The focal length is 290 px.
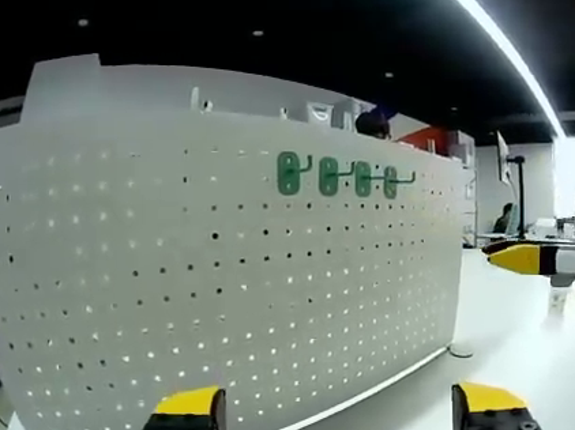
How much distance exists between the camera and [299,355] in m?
0.30

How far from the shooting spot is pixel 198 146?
0.25 m

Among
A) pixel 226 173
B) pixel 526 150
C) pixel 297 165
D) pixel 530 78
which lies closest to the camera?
pixel 226 173

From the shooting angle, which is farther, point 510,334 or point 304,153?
point 510,334

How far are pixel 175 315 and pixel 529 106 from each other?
16.845 ft

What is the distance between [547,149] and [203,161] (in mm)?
5970

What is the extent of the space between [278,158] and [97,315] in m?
0.23

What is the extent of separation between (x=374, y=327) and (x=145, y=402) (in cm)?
30.5

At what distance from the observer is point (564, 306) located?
53.9 cm

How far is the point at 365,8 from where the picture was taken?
204.6 cm

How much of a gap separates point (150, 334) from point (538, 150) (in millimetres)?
6053

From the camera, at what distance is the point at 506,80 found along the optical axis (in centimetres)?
271.5

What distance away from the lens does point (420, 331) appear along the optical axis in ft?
1.37

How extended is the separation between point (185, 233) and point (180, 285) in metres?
0.05

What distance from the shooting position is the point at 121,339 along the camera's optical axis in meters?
0.21

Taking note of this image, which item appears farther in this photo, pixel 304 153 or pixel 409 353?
pixel 409 353

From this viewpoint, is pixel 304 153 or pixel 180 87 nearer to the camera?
pixel 304 153

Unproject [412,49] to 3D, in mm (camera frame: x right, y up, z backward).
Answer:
(1240, 1867, -2561)

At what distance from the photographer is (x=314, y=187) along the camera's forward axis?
311mm

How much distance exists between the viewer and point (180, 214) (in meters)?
0.25

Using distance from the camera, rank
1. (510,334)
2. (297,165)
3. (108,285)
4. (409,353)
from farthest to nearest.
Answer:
(510,334)
(409,353)
(297,165)
(108,285)

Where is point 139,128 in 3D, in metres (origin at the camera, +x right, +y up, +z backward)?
(-0.133, 0.079, -0.225)

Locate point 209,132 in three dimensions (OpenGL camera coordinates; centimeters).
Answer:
(-7.4, 7.8, -25.6)
